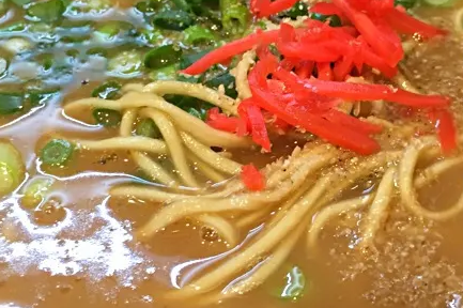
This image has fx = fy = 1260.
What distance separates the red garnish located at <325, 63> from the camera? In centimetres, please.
24
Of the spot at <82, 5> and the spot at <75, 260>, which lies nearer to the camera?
spot at <75, 260>
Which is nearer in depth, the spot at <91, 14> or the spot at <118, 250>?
spot at <118, 250>
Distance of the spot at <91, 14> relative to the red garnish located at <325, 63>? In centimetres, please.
7
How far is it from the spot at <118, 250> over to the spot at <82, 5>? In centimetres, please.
8
